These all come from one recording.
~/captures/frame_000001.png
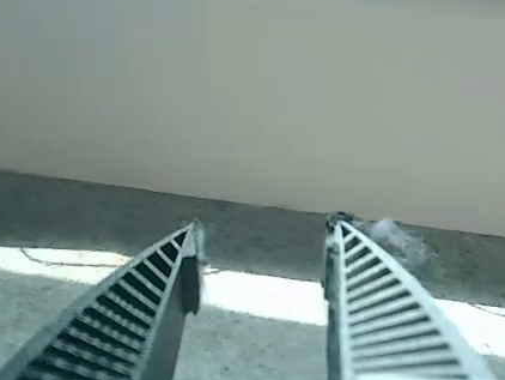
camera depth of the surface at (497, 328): 41.1 cm.
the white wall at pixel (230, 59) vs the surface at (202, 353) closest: The surface at (202, 353).
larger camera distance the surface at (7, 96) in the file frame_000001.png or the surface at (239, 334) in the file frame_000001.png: The surface at (7, 96) in the file frame_000001.png.
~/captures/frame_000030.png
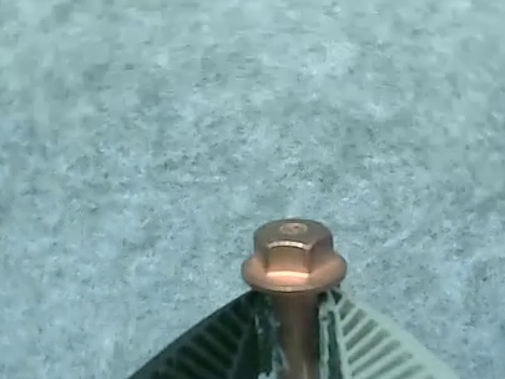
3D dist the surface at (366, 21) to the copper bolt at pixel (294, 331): 9.7 cm.
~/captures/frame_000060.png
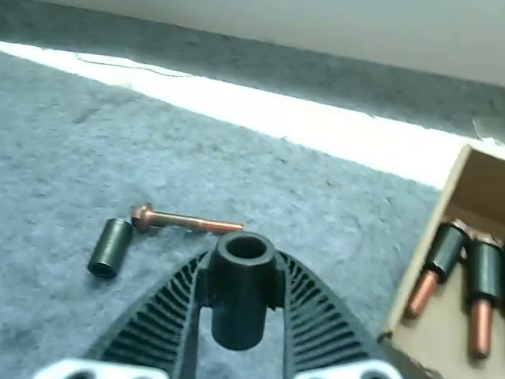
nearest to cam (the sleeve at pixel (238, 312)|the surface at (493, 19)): The sleeve at pixel (238, 312).
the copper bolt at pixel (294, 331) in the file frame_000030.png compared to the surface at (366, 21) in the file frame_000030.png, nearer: The copper bolt at pixel (294, 331) in the file frame_000030.png.
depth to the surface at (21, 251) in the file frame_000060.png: 24.4 cm.
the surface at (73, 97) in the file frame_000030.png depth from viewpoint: 18.1 cm.
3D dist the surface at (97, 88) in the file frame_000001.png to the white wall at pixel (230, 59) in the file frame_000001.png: 12.6 cm.
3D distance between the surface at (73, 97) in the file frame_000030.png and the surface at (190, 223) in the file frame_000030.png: 5.2 cm.
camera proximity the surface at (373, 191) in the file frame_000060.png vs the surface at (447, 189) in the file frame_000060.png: The surface at (447, 189) in the file frame_000060.png.
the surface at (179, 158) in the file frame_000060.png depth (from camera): 31.0 cm.
